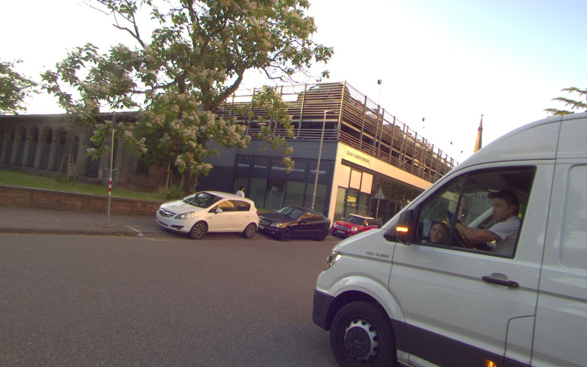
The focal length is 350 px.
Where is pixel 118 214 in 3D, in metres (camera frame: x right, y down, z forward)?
(-6.51, 1.14, 13.32)

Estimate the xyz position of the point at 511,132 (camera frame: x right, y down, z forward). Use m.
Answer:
(1.78, -0.40, 2.78)

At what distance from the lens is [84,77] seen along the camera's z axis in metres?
11.6

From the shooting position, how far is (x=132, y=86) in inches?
435

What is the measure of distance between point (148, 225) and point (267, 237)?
4.62 m

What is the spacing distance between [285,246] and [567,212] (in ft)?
37.3

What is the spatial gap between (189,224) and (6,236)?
14.5 feet

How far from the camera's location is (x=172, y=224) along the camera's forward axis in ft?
36.4

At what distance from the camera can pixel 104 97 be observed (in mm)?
10341

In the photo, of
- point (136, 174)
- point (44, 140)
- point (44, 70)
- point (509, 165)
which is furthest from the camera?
point (44, 140)

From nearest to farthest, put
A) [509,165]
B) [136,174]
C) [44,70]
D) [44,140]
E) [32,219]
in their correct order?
1. [509,165]
2. [32,219]
3. [44,70]
4. [136,174]
5. [44,140]

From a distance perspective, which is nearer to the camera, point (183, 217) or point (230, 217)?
point (183, 217)

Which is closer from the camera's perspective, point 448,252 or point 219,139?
point 448,252

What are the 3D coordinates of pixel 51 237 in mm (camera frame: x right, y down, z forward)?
(-5794, 1248, 8625)

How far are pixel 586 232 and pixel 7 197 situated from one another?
13.7 metres

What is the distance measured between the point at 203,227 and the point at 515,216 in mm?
10006

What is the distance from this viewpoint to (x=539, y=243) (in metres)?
2.45

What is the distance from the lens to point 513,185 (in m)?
3.52

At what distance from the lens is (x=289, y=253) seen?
11171 millimetres

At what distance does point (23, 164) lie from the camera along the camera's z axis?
1512 inches

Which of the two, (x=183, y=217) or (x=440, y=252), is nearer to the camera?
(x=440, y=252)

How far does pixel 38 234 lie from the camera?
864 centimetres

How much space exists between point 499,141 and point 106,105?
35.5ft
